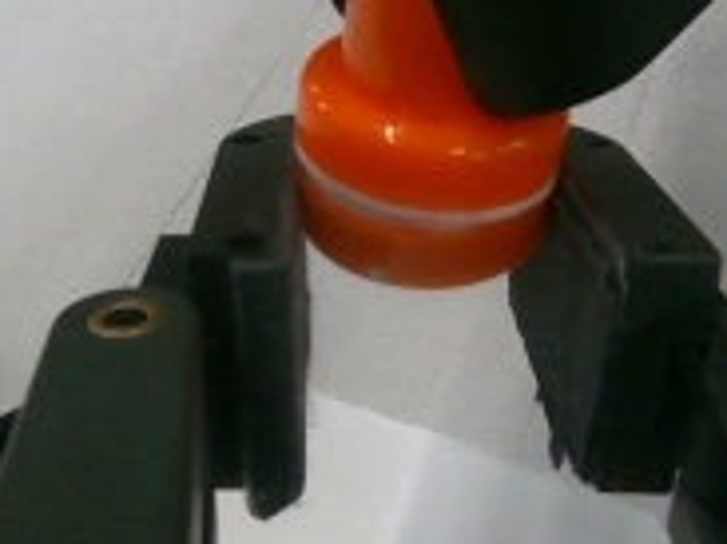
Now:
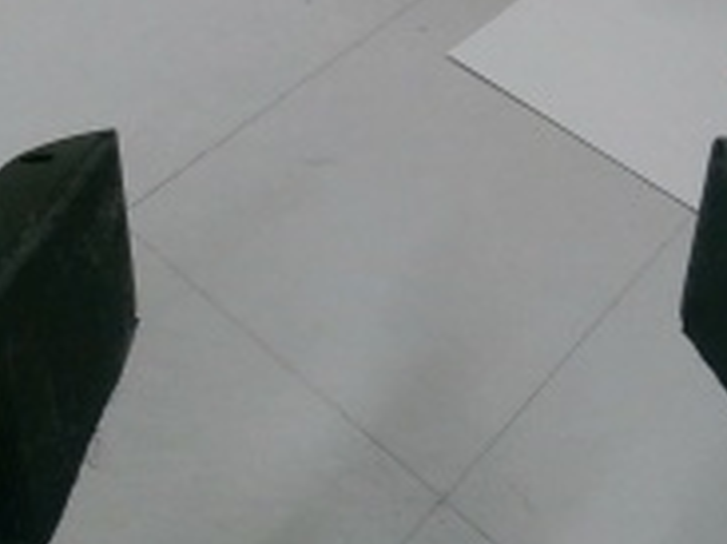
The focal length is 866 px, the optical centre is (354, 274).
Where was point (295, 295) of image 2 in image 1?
out of view
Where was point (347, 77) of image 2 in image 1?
out of view
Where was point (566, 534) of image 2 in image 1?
out of view
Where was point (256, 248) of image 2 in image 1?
out of view
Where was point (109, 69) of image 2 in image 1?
out of view
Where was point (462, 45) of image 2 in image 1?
out of view
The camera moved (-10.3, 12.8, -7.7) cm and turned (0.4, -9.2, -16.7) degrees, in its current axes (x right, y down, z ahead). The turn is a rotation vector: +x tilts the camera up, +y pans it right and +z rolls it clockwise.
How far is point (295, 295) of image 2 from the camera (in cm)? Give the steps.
Same point in image 1: out of view, so can't triangulate
Estimated depth ≈ 17.9 cm
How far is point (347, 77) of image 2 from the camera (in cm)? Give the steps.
Same point in image 1: out of view, so can't triangulate
Estimated depth ≈ 21.5 cm
